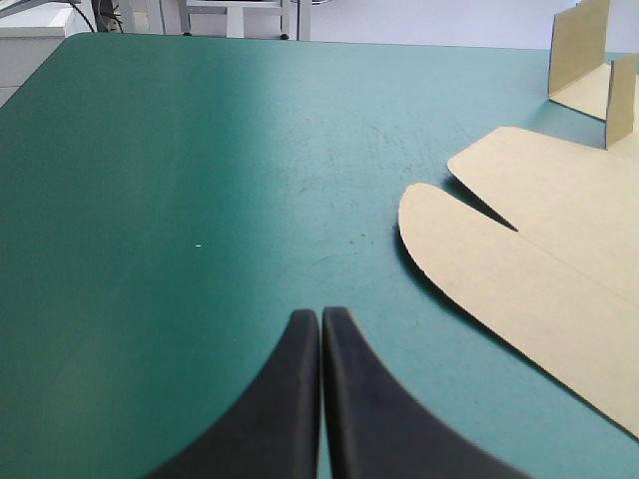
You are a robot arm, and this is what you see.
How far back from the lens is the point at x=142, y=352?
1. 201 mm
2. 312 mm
2
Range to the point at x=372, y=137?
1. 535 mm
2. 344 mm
1
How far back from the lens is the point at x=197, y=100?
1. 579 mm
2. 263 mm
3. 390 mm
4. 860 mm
1
